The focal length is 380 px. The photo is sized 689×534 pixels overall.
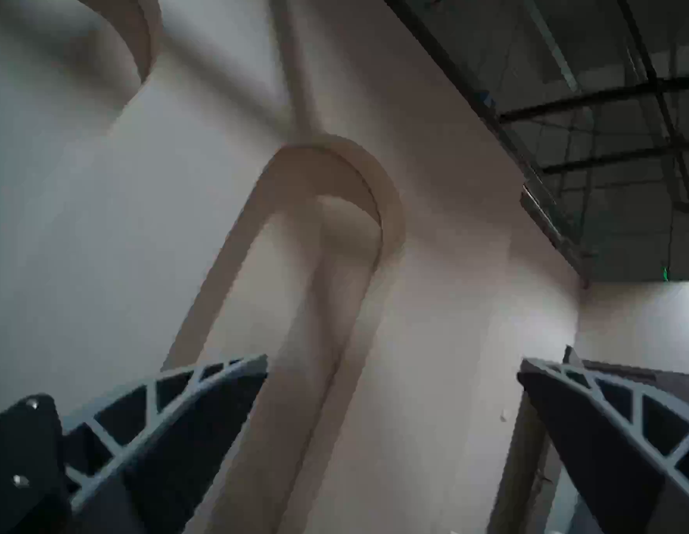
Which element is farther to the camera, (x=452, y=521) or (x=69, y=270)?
(x=452, y=521)

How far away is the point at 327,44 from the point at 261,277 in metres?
1.062

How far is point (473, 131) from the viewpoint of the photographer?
222.9 cm

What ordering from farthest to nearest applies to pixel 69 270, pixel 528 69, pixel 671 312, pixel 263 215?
pixel 671 312
pixel 528 69
pixel 263 215
pixel 69 270

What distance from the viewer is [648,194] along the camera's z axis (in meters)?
2.565

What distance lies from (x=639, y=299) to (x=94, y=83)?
4275 mm

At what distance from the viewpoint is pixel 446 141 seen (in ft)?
6.794

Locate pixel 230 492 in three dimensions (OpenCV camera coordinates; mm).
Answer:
(-481, 932, 1533)

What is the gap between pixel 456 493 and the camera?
240.4 centimetres

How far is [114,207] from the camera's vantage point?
3.800 ft

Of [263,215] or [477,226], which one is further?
[477,226]

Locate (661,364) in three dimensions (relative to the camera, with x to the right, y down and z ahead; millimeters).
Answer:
(2703, 871, 2753)

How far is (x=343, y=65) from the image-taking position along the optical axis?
65.08 inches

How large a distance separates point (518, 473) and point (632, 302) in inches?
77.16

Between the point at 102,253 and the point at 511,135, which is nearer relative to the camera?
the point at 102,253

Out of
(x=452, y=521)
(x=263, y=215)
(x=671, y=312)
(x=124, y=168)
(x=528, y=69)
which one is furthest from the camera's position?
(x=671, y=312)

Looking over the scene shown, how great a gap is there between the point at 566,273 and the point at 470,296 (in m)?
1.949

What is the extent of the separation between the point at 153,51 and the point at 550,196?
2914 mm

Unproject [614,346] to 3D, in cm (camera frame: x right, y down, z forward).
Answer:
(251.5, 77.8, 316.9)

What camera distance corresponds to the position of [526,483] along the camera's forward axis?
2.854m

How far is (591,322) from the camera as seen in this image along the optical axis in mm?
3467

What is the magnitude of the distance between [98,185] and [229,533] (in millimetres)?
1435

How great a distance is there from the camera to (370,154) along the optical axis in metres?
1.743
